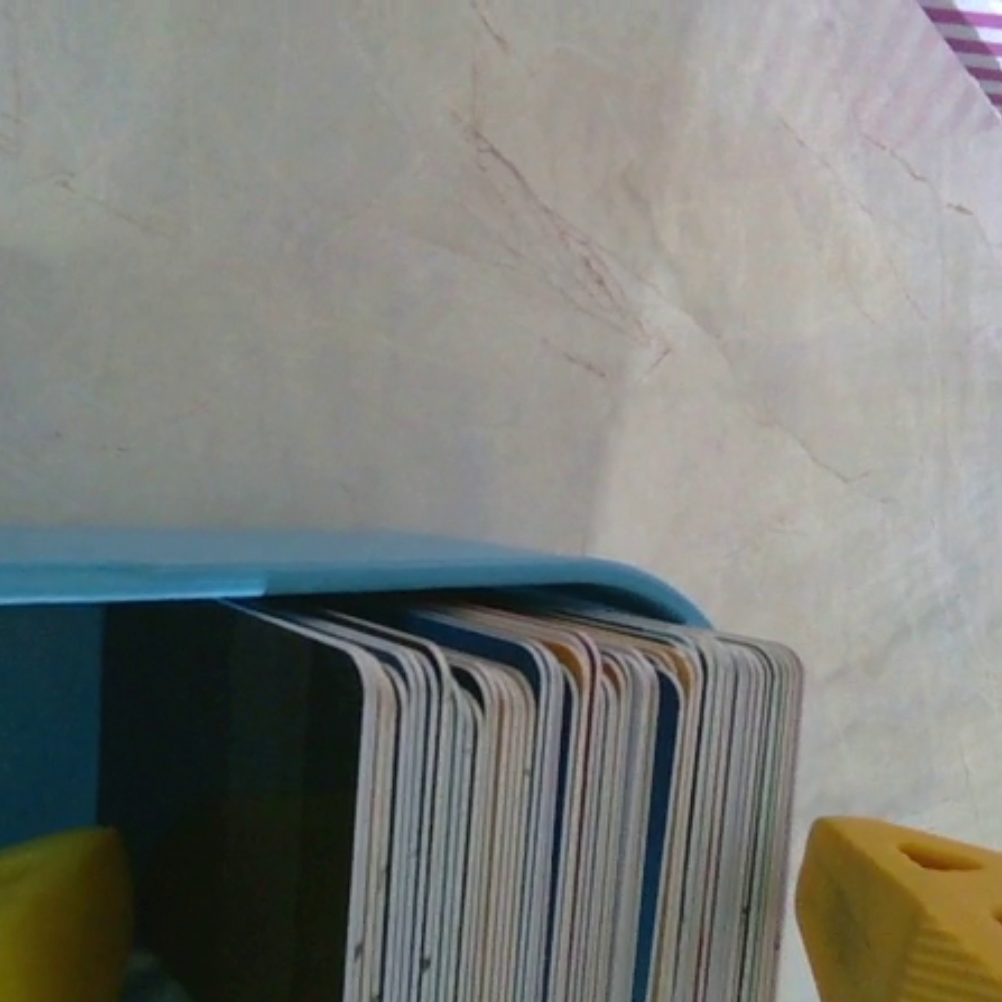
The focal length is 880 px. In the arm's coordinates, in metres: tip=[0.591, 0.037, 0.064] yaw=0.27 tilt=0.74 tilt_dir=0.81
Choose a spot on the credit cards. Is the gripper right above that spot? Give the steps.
Credit cards: at (530, 830)
Where the gripper would land: (465, 873)
Error right in the picture ≈ -0.010 m (as if seen from straight overhead; perspective puts the point's pixel right of the landing spot)
Error up in the picture ≈ 0.015 m
Picture right, in the arm's axes = (cos(yaw), sin(yaw)) = (cos(0.27), sin(0.27)) = (0.964, 0.267)
Picture up, in the arm's axes = (-sin(yaw), cos(yaw)) = (-0.267, 0.964)
Move = error right × picture right + error up × picture up = -0.010 × (0.964, 0.267) + 0.015 × (-0.267, 0.964) = (-0.014, 0.012) m
New position = tip + move = (0.591, 0.037) + (-0.014, 0.012) = (0.577, 0.049) m
Distance to move = √((-0.014)² + 0.012²) = 0.018 m
Lined up (within 0.02 m)? 0.018 < 0.02, so yes
